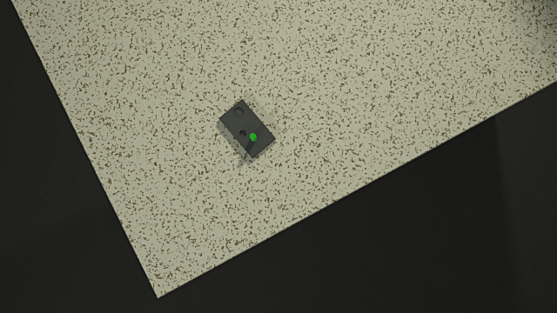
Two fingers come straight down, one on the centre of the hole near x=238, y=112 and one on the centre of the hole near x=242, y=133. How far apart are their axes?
0.039 metres
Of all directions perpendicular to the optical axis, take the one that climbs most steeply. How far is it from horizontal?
5 degrees
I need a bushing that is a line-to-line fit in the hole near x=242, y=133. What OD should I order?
0.013 metres
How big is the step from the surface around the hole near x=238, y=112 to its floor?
0.003 metres
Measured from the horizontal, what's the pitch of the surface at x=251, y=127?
1 degree
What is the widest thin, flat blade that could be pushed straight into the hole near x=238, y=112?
0.019 metres
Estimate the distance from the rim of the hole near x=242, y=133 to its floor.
0.005 metres
